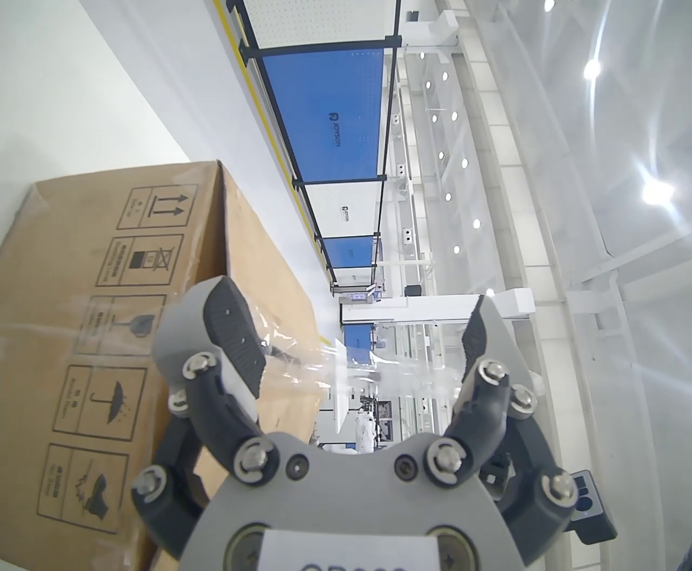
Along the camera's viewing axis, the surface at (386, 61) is 6 ft out.
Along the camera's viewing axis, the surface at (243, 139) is 6 ft out.
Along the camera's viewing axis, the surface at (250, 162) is 6 ft out.
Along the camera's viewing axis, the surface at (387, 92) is 7 ft out.
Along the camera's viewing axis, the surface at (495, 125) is 23 ft out.
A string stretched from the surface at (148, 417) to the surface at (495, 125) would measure 30 ft.
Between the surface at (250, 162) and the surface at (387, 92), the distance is 4 ft.
